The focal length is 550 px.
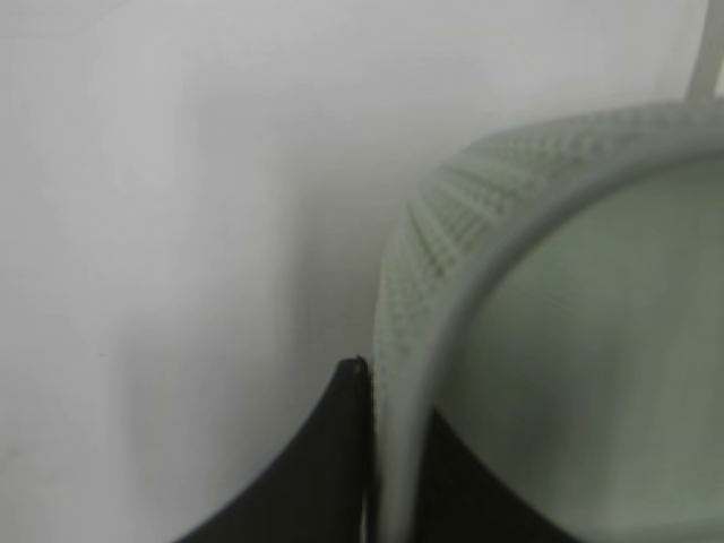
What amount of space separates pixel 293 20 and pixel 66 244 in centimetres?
8.6

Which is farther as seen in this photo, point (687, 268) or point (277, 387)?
point (277, 387)

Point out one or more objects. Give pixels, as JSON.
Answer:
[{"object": "basket", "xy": [453, 284]}]

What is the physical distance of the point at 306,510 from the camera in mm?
67

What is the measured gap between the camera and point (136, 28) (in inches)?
5.58

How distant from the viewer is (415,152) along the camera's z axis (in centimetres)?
15.9

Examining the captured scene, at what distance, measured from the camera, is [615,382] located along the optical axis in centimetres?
14.8

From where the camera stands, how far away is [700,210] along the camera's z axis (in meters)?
0.139

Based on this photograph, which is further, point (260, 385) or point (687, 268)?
point (260, 385)

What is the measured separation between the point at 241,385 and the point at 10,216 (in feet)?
0.256

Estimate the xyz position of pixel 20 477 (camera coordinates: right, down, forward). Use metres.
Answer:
(-0.102, 0.067, 0.168)

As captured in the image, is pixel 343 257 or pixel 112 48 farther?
pixel 343 257

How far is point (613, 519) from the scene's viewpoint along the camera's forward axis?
6.32 inches

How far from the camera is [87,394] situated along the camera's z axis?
0.164 meters

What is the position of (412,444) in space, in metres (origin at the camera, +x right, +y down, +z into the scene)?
(0.008, 0.029, 0.084)

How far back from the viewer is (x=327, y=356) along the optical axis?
171mm

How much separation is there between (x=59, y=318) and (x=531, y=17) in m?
0.155

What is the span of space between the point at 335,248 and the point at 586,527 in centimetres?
10.8
